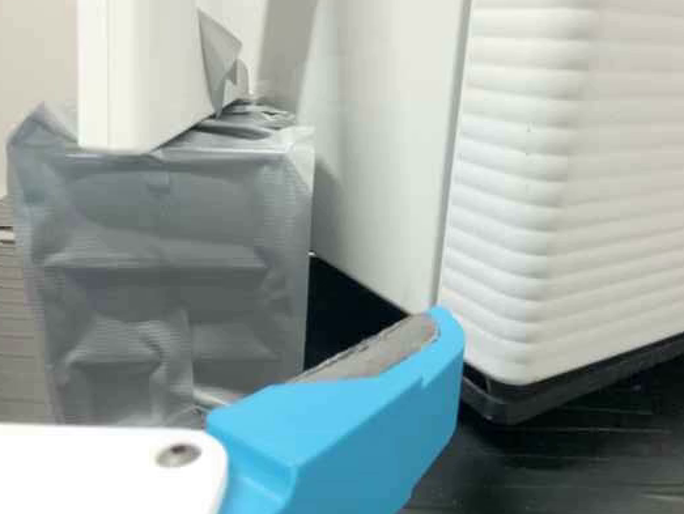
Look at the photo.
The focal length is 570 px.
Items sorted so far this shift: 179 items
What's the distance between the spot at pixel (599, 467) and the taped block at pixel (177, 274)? Roughly 16.6 cm in a straight line.
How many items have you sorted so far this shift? 179 items
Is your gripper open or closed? Only one blue-tipped finger is clearly in view, so I can't tell whether the gripper is open or closed.
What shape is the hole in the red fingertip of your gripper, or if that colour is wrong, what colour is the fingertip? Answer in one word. Blue
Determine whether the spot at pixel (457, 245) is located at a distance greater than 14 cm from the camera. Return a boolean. True
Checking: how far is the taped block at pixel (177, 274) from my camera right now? 19.7 cm from the camera.
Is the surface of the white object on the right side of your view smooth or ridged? Ridged
